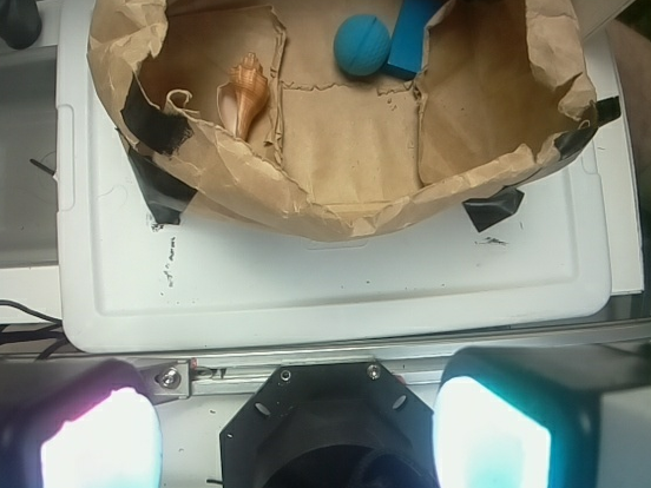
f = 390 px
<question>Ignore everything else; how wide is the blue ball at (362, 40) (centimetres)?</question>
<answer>3.9</answer>
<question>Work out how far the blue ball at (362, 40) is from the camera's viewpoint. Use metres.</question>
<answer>0.260</answer>
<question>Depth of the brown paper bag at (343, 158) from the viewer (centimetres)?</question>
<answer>28.1</answer>
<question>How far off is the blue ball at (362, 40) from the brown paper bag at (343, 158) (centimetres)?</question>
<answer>8.0</answer>
